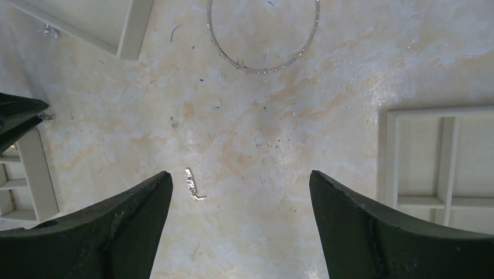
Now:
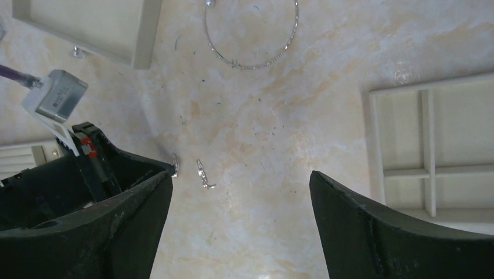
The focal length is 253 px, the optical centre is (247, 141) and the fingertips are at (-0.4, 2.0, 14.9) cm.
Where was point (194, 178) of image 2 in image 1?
[181, 188]
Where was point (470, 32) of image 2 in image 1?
out of view
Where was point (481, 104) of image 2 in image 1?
out of view
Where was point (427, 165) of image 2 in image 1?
[441, 195]
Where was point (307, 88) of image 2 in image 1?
[320, 101]
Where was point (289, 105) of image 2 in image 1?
[298, 117]
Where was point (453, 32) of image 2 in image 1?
[484, 56]
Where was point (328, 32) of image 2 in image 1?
[350, 41]
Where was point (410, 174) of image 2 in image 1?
[423, 203]
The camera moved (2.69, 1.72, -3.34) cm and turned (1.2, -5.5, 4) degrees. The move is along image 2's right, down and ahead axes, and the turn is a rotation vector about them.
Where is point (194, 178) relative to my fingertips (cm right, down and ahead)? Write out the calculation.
Same point in image 1: (181, 188)
Lens distortion: small
Corrected for the turn = (181, 188) rotated by (-1.2, 5.5, -4) degrees = (210, 196)
Disparity in y = 196 - 178 = 18 px
Pixels from centre = 196 - 141 = 55 px
Depth = (focal length * move down - pixels from centre * move ahead) / disparity = (253 * 1.72 - 55 * (-3.34)) / 18 = (435.16 - (-183.7)) / 18 = 618.86 / 18 = 34.4 cm
Right of the camera = (x - centre x) * depth / focal length = (194 - 247) * 34.4 / 253 = -7.2 cm
Down from the camera = (y - centre y) * depth / focal length = (178 - 141) * 34.4 / 253 = 5.0 cm
From the fingertips = (right, down, depth) - fingertips = (-7.2, 5.0, 34.4) - (-0.4, 2.0, 14.9) = (-6.8, 3.0, 19.5) cm
If I closed now, would that point be between the fingertips? no
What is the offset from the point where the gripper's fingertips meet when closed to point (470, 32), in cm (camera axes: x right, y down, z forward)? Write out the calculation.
Same point in image 1: out of view, so can't triangulate
Depth by eye: about 21.7 cm
Right of the camera: about 19.4 cm
Down from the camera: about -9.5 cm
From the fingertips = (right, down, depth) - fingertips = (19.4, -9.5, 21.7) - (-0.4, 2.0, 14.9) = (19.8, -11.5, 6.8) cm
If I closed now, would that point be between the fingertips? no
